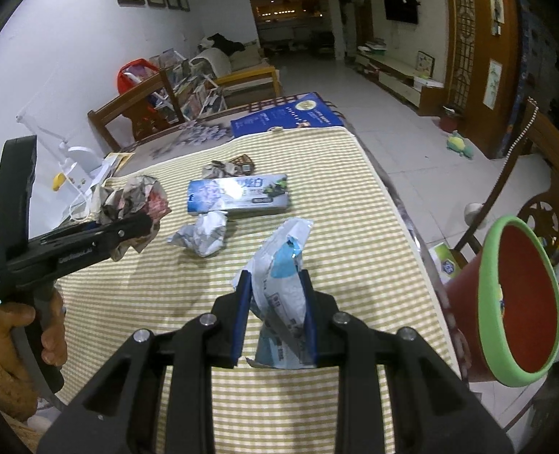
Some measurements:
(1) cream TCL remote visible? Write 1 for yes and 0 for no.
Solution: 0
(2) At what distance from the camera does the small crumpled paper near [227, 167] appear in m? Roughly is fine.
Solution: Depth: 0.34 m.
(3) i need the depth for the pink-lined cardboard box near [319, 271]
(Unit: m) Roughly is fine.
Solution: I can't answer that: there isn't a pink-lined cardboard box in the photo.
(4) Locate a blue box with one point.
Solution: [238, 195]
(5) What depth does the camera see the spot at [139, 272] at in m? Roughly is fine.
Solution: 0.31 m or so.
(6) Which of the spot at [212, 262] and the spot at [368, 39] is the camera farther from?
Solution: Farther: the spot at [368, 39]
